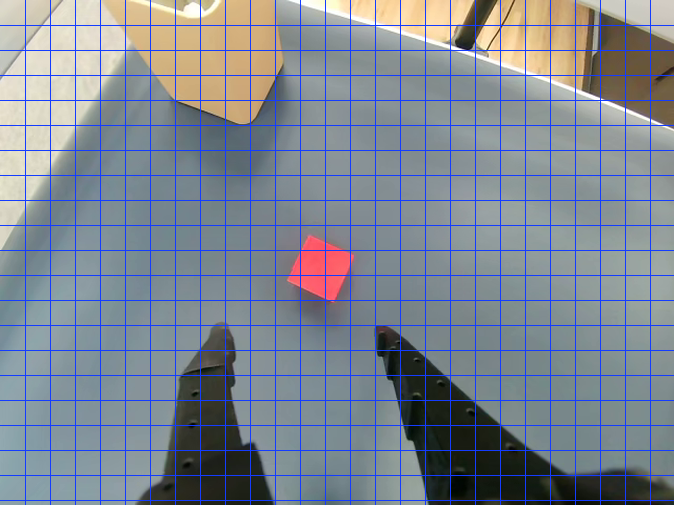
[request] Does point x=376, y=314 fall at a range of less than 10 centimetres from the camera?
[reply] No
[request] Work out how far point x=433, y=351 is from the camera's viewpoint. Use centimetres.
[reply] 22.8 centimetres
